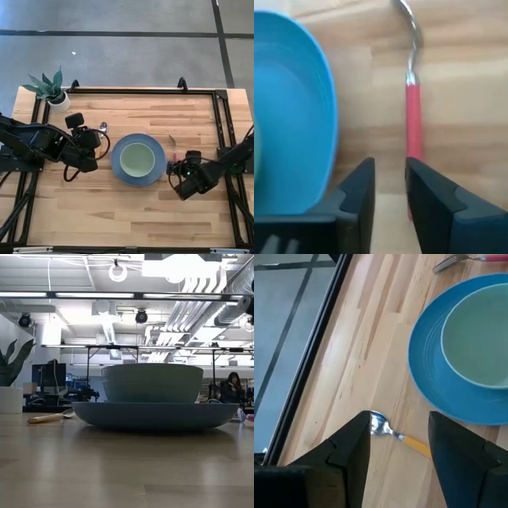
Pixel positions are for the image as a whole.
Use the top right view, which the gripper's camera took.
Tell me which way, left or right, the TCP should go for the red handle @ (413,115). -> right
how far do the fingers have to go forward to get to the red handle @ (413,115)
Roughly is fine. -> 7 cm
